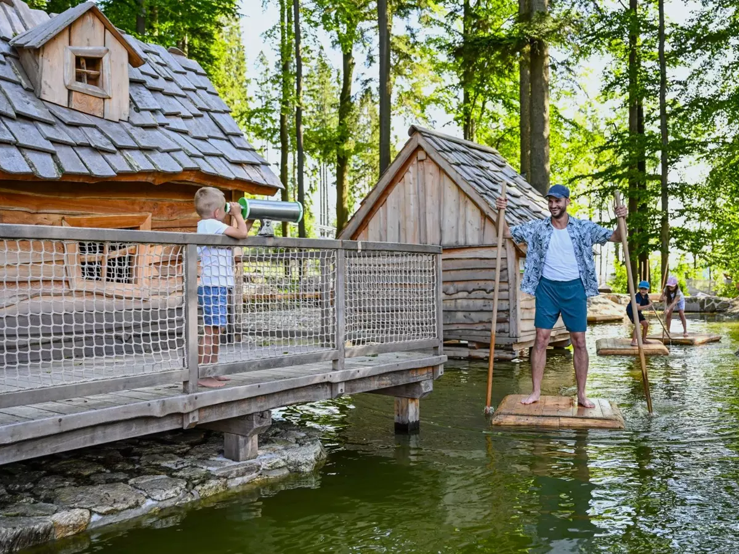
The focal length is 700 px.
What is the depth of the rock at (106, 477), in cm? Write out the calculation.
Opposite edges: (89, 478), (129, 476)
True size ≈ 32.7 cm
Apparent size = √((129 - 89)² + (478 - 476)²) = 40 px
Distance from the camera = focal length · true size / apparent size = 700 · 32.7 / 40 = 572.3 cm
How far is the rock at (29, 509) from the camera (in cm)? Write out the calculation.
Opposite edges: (2, 511), (57, 508)
True size ≈ 38.3 cm
Apparent size = √((57 - 2)² + (511 - 508)²) = 55 px
Distance from the camera = focal length · true size / apparent size = 700 · 38.3 / 55 = 487.5 cm
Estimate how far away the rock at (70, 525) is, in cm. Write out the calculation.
Opposite edges: (53, 527), (90, 516)
True size ≈ 27.5 cm
Apparent size = √((90 - 53)² + (527 - 516)²) = 39 px
Distance from the camera = focal length · true size / apparent size = 700 · 27.5 / 39 = 493.6 cm
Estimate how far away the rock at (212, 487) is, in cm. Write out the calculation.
Opposite edges: (193, 490), (226, 479)
True size ≈ 28.6 cm
Apparent size = √((226 - 193)² + (490 - 479)²) = 35 px
Distance from the camera = focal length · true size / apparent size = 700 · 28.6 / 35 = 572.0 cm
